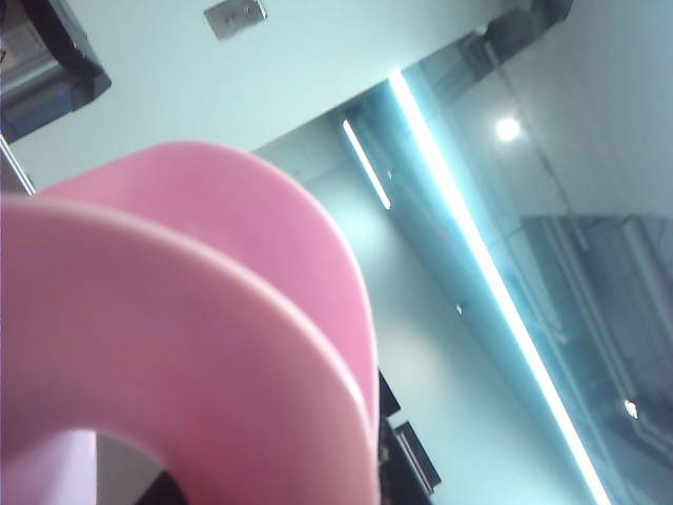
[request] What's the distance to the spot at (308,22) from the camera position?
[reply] approximately 2.11 metres
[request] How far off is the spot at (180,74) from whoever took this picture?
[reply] approximately 1.97 metres
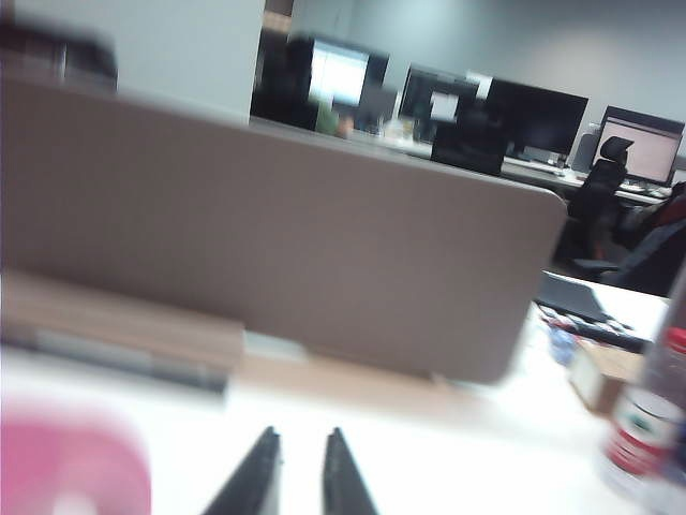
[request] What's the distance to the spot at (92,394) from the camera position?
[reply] approximately 0.64 metres
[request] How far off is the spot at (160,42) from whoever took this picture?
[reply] approximately 2.08 metres
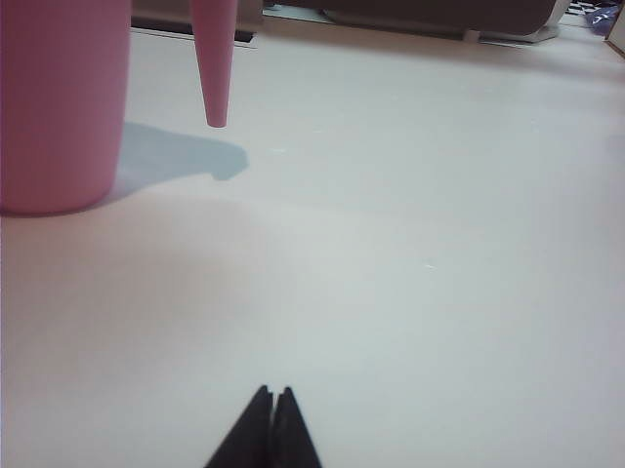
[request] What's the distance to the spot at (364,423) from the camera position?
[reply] approximately 0.21 metres
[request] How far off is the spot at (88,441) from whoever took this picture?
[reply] approximately 0.19 metres
